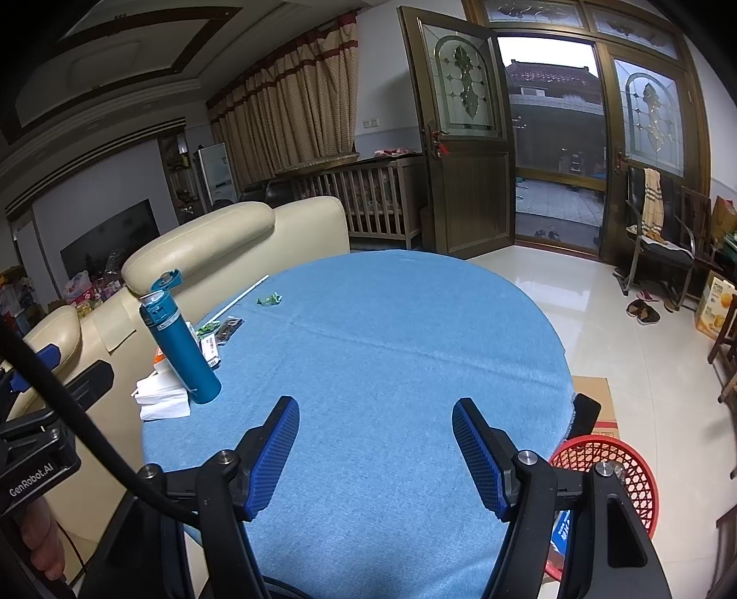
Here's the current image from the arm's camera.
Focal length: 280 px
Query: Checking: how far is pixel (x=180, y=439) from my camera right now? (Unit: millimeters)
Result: It's roughly 369 millimeters from the lens.
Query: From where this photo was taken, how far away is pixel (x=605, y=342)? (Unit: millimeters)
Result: Depth: 1160 millimeters.
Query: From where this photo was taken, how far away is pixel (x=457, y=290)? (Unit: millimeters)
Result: Depth: 632 millimeters.
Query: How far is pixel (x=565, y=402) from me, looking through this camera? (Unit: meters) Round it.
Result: Depth: 0.34 meters.
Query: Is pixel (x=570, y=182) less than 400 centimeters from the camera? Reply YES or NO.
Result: YES.
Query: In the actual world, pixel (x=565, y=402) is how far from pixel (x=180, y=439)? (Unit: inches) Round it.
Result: Roughly 24 inches in a straight line.
